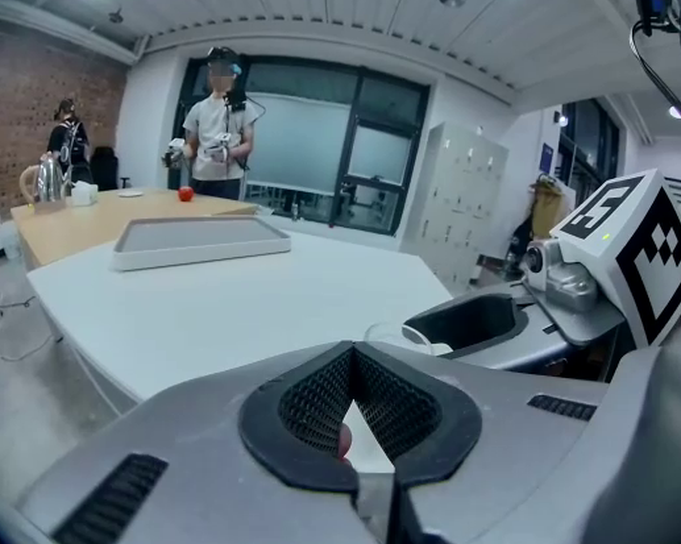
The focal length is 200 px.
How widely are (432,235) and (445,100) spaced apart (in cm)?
170.5

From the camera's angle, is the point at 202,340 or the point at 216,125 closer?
the point at 202,340

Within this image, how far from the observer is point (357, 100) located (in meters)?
1.969

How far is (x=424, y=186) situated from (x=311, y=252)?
74.36 inches

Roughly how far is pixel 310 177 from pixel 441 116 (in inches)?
72.39

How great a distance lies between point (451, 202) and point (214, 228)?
2087 mm

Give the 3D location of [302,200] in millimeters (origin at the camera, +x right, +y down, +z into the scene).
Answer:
(-522, -949, 2546)

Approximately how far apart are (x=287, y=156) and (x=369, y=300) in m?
2.582

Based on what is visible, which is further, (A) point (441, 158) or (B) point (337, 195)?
(B) point (337, 195)

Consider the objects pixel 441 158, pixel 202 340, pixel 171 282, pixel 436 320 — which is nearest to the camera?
pixel 436 320

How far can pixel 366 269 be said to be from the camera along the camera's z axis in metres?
0.474

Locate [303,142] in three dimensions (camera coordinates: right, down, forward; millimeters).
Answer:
(-492, -1637, 2210)

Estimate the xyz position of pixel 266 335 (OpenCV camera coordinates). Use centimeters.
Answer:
(-8.8, 7.7, 23.2)

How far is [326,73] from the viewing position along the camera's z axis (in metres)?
1.828

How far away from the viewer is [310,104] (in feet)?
6.553

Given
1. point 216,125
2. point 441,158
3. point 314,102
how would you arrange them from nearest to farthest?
point 216,125, point 441,158, point 314,102

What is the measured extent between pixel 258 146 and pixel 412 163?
2060mm

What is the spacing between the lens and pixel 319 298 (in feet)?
1.072

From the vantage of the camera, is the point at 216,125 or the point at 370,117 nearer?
the point at 216,125

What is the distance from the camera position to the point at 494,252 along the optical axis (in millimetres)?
2502

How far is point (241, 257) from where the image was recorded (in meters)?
0.401

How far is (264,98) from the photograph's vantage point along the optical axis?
1.937m

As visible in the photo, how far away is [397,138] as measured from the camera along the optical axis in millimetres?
2184
